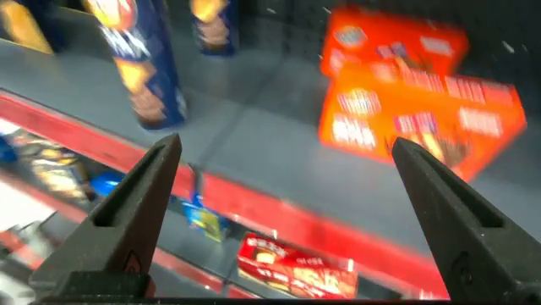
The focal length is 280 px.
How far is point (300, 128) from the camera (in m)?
0.360
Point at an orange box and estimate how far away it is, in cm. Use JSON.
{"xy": [370, 36], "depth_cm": 37.0}
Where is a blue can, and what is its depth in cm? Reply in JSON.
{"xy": [132, 18], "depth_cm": 25.0}
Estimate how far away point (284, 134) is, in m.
0.353
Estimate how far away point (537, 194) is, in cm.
30.1
